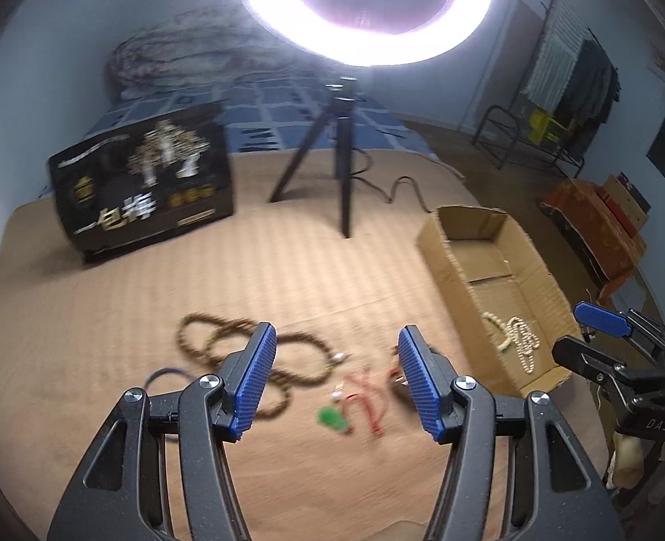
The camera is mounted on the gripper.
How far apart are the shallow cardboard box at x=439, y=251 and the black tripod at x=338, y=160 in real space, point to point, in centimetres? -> 16.7 cm
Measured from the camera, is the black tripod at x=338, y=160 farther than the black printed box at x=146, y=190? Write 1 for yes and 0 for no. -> 1
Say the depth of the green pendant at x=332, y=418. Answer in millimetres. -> 218 mm
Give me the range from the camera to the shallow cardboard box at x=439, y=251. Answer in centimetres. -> 30.1 cm
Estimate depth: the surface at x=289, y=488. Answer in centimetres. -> 17.2 cm
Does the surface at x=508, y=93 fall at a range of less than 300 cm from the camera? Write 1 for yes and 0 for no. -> 1
